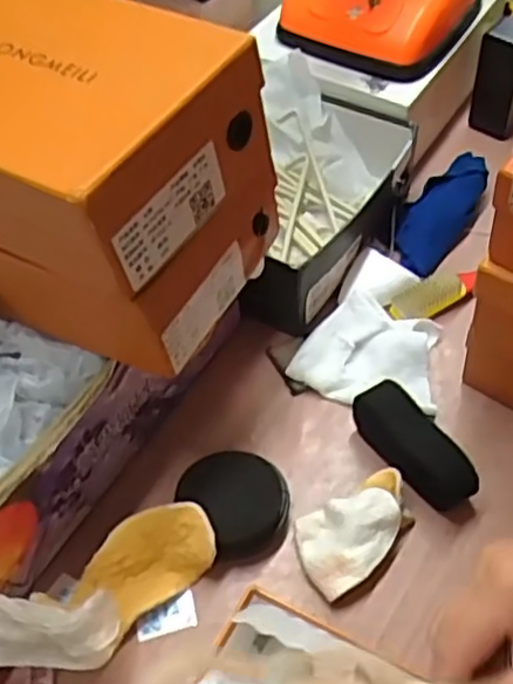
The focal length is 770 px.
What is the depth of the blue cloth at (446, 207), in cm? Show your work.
Edges: (485, 161), (399, 262)
Real span: about 14.7 cm
Span in pixels = sqrt((485 - 399)^2 + (262 - 161)^2) = 133 px
Distance from the camera = focal length * real span / span in pixels = 770 * 14.7 / 133 = 85.1 cm
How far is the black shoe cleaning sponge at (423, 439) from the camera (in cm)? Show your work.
Edges: (359, 394), (468, 502)
Real span: about 13.5 cm
Span in pixels = sqrt((468 - 359)^2 + (502 - 394)^2) = 153 px
Distance from the camera = focal length * real span / span in pixels = 770 * 13.5 / 153 = 67.9 cm
